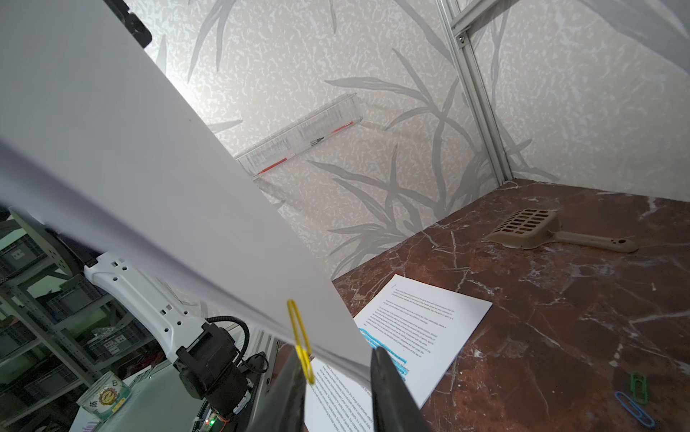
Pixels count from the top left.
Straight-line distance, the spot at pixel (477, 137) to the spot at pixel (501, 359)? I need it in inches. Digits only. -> 22.5
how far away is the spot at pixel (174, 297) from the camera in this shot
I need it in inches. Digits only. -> 16.5
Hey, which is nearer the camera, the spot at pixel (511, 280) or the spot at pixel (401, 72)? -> spot at pixel (511, 280)
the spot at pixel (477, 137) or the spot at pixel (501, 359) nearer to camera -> spot at pixel (501, 359)
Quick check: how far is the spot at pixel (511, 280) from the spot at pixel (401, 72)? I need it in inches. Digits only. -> 20.8
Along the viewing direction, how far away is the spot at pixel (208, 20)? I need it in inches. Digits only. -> 23.6
